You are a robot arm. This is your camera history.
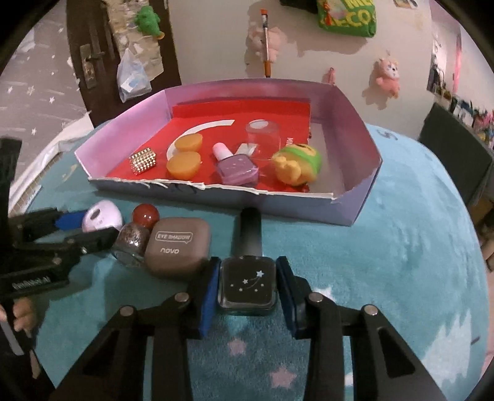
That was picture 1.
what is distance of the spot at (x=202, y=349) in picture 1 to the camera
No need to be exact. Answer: 93 millimeters
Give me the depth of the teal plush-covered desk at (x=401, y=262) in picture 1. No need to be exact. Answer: 113 millimeters
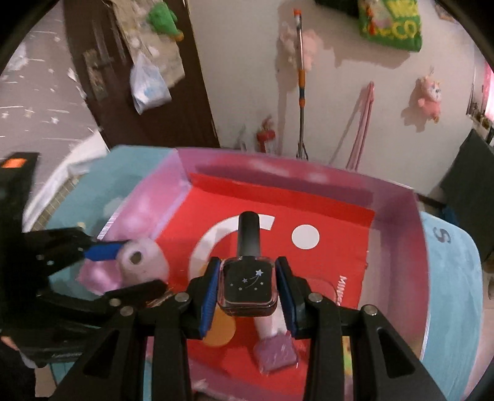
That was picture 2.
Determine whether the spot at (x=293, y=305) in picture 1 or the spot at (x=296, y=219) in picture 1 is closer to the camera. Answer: The spot at (x=293, y=305) in picture 1
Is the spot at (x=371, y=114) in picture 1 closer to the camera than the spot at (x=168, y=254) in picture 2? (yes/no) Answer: No
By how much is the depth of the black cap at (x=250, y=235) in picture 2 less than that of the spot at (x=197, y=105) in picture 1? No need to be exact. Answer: 163 millimeters
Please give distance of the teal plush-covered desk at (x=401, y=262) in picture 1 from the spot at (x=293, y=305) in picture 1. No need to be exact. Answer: 113 millimeters
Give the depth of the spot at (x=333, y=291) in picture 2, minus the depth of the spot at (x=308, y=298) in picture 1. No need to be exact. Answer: 88 millimeters
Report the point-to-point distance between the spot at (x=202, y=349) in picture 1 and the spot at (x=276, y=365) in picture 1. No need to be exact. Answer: 47 millimeters
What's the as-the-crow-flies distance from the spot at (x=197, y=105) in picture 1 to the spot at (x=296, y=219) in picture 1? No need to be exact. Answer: 274 millimeters
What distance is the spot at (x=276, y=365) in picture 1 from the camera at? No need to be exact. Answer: 84 millimeters
